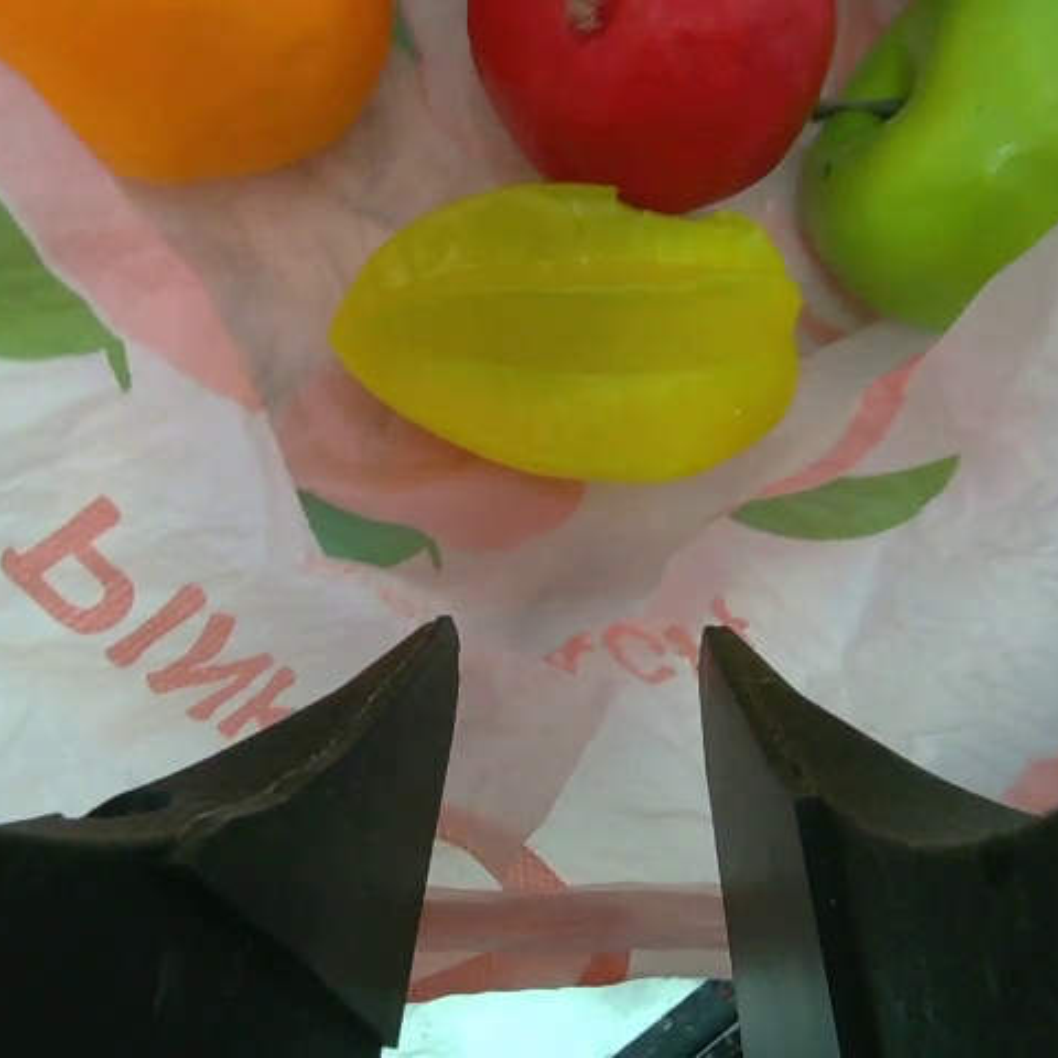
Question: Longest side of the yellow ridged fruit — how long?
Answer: 9.4cm

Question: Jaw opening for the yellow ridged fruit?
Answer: 5.8cm

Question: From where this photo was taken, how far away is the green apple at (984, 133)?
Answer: 17.0cm

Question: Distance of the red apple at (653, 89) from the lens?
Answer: 15.1cm

